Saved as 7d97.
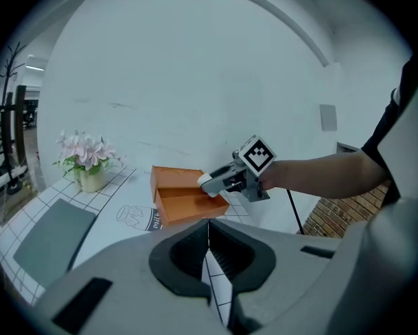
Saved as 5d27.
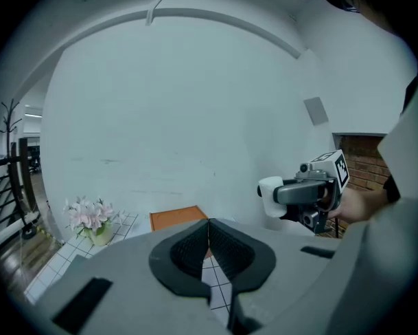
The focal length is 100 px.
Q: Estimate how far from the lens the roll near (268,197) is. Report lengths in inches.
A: 5.8
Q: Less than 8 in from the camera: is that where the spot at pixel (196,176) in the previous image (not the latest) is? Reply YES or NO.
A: NO
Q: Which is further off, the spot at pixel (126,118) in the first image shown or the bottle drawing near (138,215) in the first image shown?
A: spot at pixel (126,118) in the first image shown
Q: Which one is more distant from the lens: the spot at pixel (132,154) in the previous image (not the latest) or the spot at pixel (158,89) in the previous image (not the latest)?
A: spot at pixel (132,154) in the previous image (not the latest)
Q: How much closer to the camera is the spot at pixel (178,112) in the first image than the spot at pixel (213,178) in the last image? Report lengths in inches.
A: 4.4
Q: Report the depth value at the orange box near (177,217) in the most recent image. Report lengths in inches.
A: 17.3
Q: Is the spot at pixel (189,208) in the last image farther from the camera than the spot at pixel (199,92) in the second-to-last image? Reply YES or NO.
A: YES
